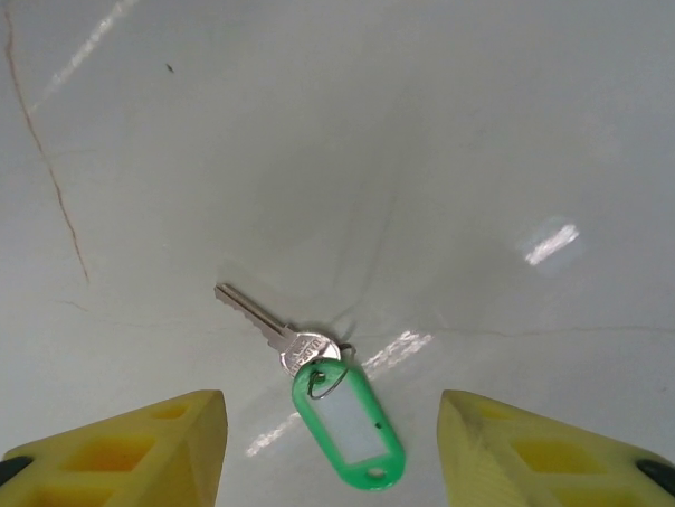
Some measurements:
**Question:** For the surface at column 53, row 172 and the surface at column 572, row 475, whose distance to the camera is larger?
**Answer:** the surface at column 53, row 172

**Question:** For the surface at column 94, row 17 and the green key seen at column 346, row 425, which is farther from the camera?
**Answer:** the green key seen at column 346, row 425

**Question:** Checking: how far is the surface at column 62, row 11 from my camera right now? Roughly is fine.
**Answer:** about 0.11 m

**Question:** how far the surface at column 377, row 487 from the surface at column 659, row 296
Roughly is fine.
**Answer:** about 0.10 m

